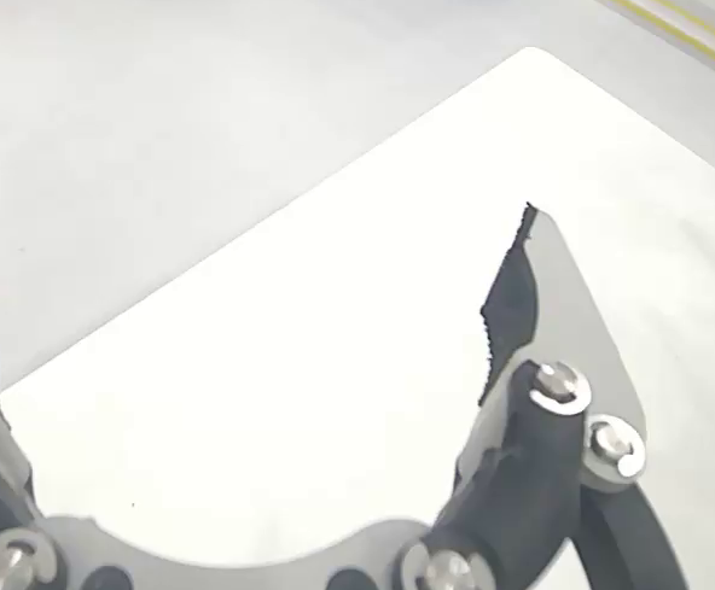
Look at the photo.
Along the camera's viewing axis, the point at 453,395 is 42.3 centimetres out.
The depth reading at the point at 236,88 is 147.1 centimetres.
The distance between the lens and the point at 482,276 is 49.7 centimetres.
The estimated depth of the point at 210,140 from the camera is 133.2 centimetres.
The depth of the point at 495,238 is 53.0 centimetres.
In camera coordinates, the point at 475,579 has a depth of 6.4 centimetres.
